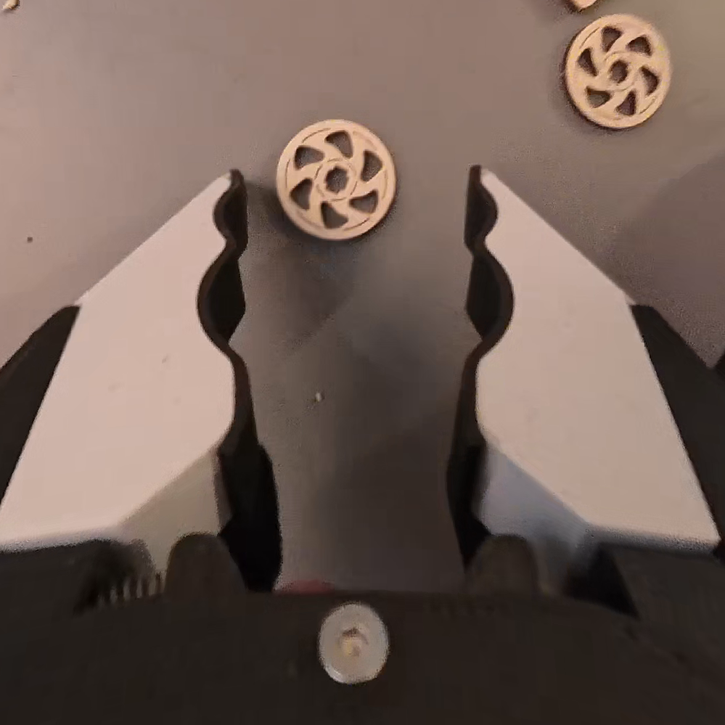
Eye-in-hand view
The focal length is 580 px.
Given the point at x=11, y=382 and the point at x=604, y=138, return the one closer to the camera.
Options: the point at x=604, y=138 | the point at x=11, y=382
the point at x=11, y=382
Given the point at x=691, y=125 and the point at x=94, y=435, return the one closer to the camera.
Options: the point at x=691, y=125 | the point at x=94, y=435
the point at x=94, y=435
For this image, determine the depth of the point at x=91, y=254.
Options: 14.7 centimeters | 10.1 centimeters | 21.5 centimeters | 31.4 centimeters
14.7 centimeters
